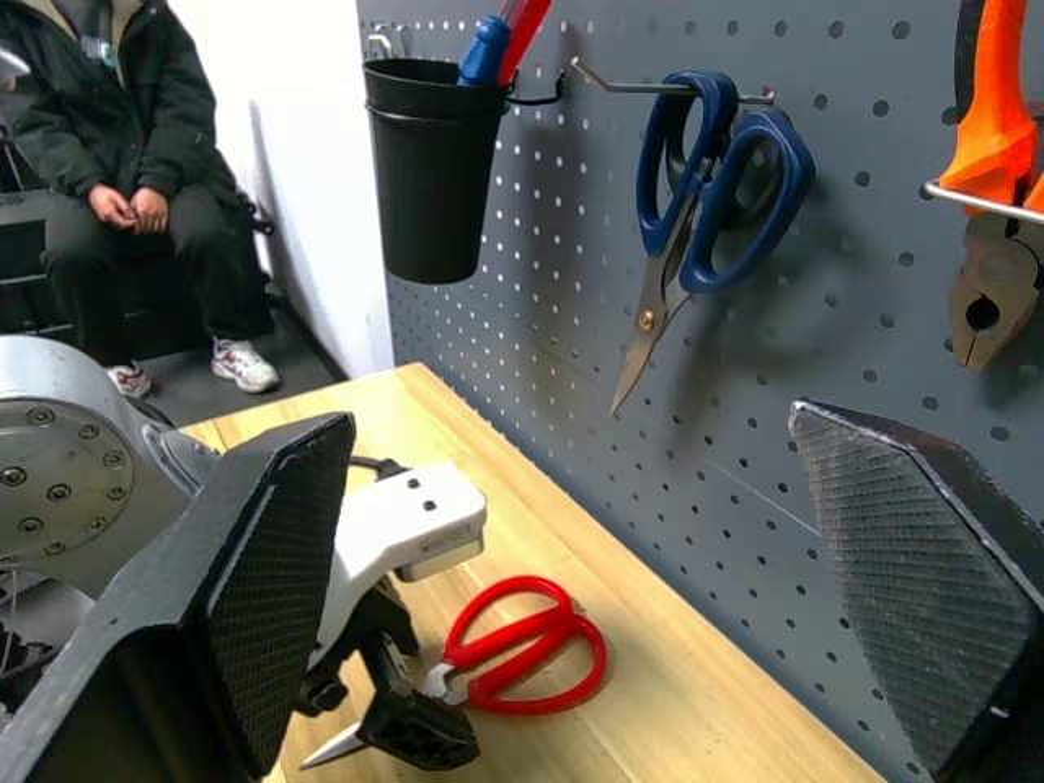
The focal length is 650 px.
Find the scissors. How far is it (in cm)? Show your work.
Location: (552, 627)
Edge pixels: (450, 633), (607, 659)
Span in pixels = sqrt((607 - 450)**2 + (659 - 633)**2) = 159 px
Real span ~ 9.5 cm
Distance = focal length * real span / span in pixels = 650 * 9.5 / 159 = 38.8 cm
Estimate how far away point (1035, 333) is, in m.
0.21
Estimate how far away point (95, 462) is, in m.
0.20
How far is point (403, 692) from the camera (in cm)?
28.4
